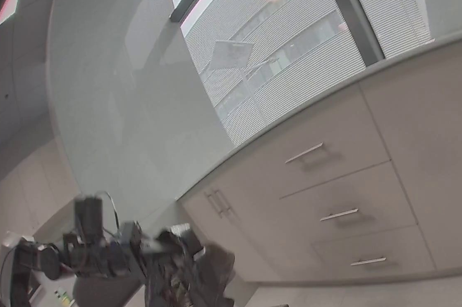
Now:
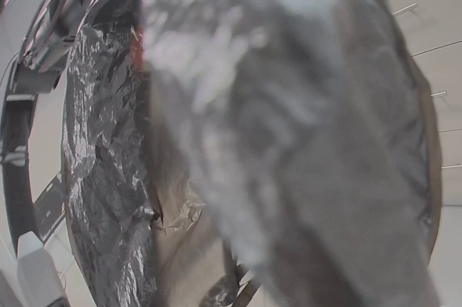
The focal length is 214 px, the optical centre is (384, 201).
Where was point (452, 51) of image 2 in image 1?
[357, 177]
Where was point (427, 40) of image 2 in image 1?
[336, 169]
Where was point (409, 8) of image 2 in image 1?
[316, 147]
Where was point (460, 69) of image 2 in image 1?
[366, 190]
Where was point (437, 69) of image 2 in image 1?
[348, 191]
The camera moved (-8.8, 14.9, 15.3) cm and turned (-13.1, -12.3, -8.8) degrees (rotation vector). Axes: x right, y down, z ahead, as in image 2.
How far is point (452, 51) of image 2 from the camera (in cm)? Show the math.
Same point in image 1: (357, 177)
Lens distortion: too large to triangulate
Depth by eye ≈ 43.9 cm
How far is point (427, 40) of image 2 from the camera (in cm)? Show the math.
Same point in image 1: (336, 169)
Lens distortion: too large to triangulate
Depth by eye ≈ 44.6 cm
